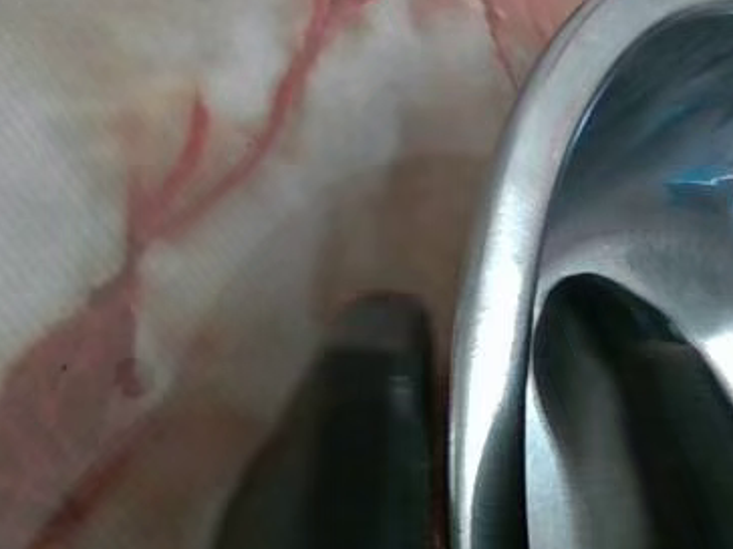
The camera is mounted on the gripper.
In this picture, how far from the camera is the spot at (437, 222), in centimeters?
Roughly 13.7 centimeters.
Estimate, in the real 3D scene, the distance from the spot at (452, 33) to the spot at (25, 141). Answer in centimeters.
approx 7.9 centimeters
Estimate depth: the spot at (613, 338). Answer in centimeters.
8.3 centimeters or so.
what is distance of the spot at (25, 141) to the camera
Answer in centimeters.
It's 10.7 centimeters away.
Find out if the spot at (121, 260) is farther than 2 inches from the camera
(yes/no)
Yes.
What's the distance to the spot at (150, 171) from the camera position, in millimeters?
Approximately 114 millimeters.
